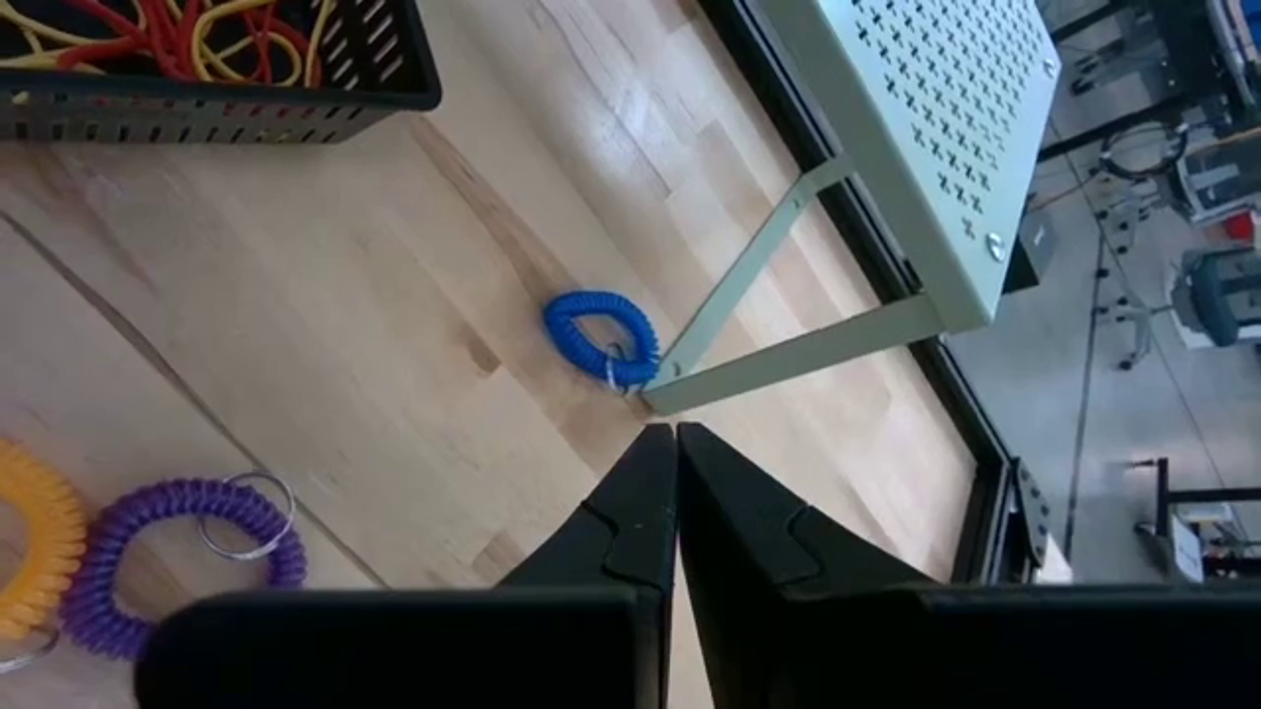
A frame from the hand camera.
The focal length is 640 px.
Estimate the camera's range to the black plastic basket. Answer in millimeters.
209
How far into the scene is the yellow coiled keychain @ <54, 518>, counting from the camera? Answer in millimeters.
152
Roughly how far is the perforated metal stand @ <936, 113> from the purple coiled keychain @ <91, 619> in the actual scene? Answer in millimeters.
266
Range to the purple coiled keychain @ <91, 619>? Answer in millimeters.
152
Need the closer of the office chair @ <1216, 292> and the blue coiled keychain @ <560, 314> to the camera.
blue coiled keychain
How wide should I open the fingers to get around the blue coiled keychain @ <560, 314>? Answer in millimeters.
54
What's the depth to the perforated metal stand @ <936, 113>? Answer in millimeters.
195
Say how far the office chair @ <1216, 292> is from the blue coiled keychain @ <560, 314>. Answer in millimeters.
5158
